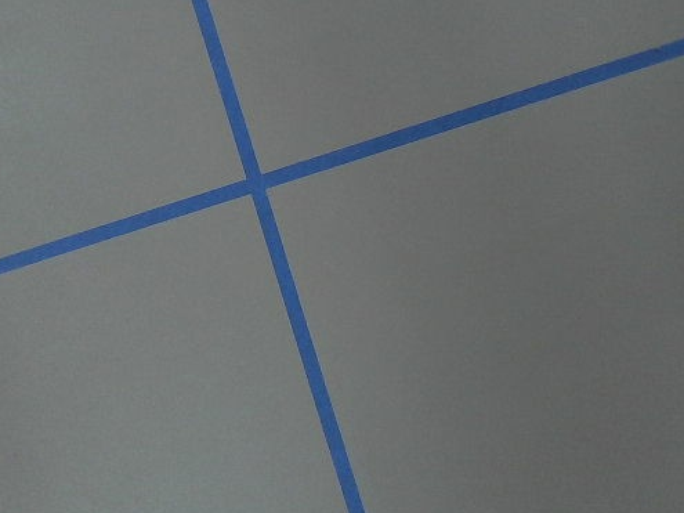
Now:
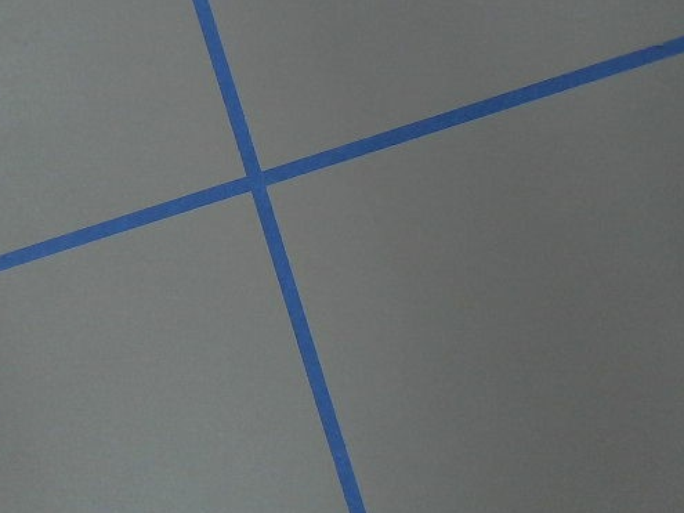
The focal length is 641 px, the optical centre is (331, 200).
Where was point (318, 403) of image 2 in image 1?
[318, 405]
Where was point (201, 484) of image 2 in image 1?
[201, 487]
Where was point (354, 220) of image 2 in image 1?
[354, 223]
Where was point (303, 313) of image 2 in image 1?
[303, 315]
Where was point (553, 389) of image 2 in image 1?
[553, 392]
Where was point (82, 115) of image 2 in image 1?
[83, 118]
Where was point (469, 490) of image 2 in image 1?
[469, 493]
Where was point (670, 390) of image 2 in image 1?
[672, 393]
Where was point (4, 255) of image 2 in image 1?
[5, 257]
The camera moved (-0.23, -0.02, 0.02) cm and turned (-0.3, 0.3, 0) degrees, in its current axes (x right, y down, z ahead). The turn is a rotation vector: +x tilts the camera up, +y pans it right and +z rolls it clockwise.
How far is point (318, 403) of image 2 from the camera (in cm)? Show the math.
Same point in image 1: (318, 405)
Lens distortion: small
Corrected for the turn = (318, 405) rotated by (0.3, -0.3, 0) degrees = (315, 401)
Parallax in x = 315 − 318 = -3 px, too small to triangulate
Estimated depth ≈ 41.6 cm
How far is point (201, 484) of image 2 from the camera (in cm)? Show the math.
Same point in image 1: (201, 487)
Lens distortion: small
Corrected for the turn = (201, 487) rotated by (0.3, -0.3, 0) degrees = (198, 483)
Parallax in x = 198 − 201 = -3 px, too small to triangulate
Estimated depth ≈ 42.1 cm
